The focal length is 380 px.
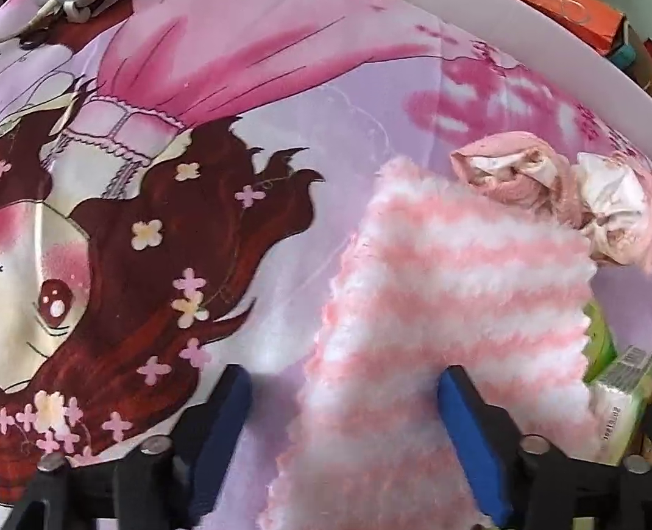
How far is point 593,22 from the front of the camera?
198mm

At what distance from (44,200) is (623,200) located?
9.66 inches

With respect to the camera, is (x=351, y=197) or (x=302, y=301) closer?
(x=302, y=301)

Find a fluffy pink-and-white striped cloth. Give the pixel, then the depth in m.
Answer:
(453,309), 0.118 m

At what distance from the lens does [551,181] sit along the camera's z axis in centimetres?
13.2

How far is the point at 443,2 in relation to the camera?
24.3cm

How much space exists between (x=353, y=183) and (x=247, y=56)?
98 millimetres

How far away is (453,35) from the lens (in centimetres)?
22.5

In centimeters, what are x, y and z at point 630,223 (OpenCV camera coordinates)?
(12.5, -1.8, 11.6)

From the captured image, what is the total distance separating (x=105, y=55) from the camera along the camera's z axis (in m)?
0.16

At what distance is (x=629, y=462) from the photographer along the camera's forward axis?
5.6cm

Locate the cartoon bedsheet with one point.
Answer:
(112, 199)

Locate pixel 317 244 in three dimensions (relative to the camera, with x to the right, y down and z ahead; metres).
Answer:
(-0.003, -0.008, 0.142)

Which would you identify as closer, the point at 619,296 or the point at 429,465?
the point at 429,465

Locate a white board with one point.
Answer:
[496,35]

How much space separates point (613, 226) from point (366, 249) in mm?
107

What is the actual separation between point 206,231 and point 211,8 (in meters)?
0.17

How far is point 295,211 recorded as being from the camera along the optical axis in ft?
0.48

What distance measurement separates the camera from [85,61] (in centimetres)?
15.8

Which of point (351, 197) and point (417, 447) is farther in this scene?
point (351, 197)
